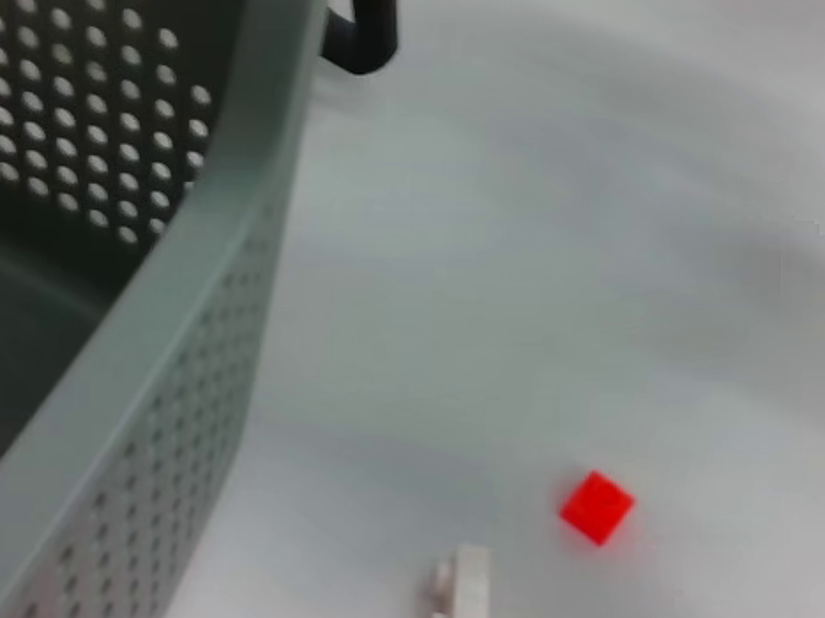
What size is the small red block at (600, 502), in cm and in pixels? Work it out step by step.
Actual size ≈ 1.7 cm
Edge pixels: (580, 529), (614, 484)
Size in pixels = √((614 − 580)² + (529 − 484)²) = 56 px
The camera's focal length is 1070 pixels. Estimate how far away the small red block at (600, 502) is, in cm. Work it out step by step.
Depth = focal length × actual size ÷ size in pixels = 1070 × 1.7 ÷ 56 = 32.5 cm
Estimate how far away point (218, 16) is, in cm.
24.1
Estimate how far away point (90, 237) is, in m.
0.318
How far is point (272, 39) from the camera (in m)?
0.150
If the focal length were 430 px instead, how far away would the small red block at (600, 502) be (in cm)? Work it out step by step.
Depth = focal length × actual size ÷ size in pixels = 430 × 1.7 ÷ 56 = 13.1 cm
